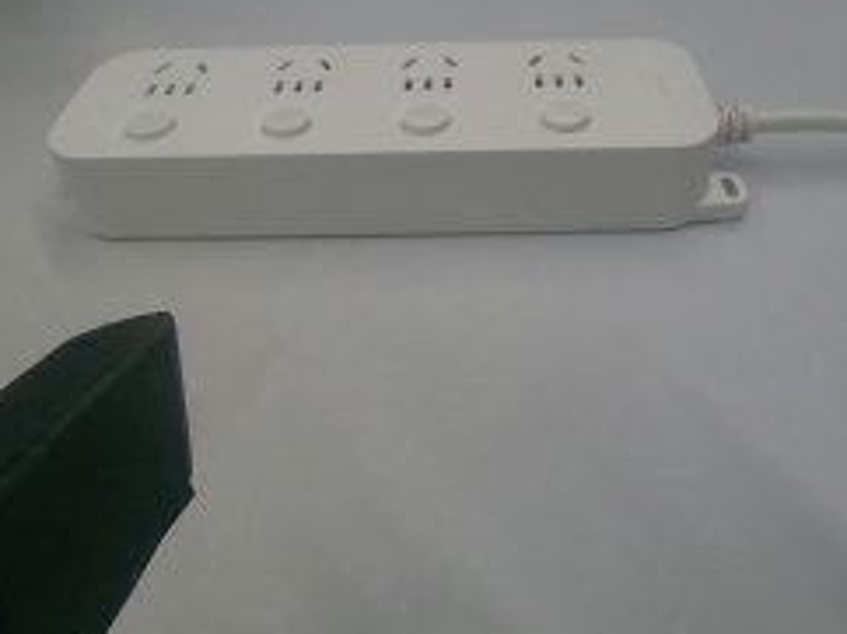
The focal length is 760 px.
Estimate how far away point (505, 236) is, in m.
0.24
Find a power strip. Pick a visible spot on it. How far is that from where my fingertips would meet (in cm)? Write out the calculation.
Where the fingertips would meet: pixel (506, 352), depth ≈ 11.2 cm
Power strip: pixel (428, 138), depth ≈ 22.3 cm
Ahead = object depth − fingertip depth = 22.3 − 11.2 = 11.1 cm
Right of the fingertips ≈ -1.4 cm
Down from the fingertips ≈ -5.5 cm
Distance = √(ahead² + right² + down²) = √(11.1² + (-1.4)² + (-5.5)²) = 12.5 cm
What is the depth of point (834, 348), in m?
0.20
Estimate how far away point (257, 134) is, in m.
0.23
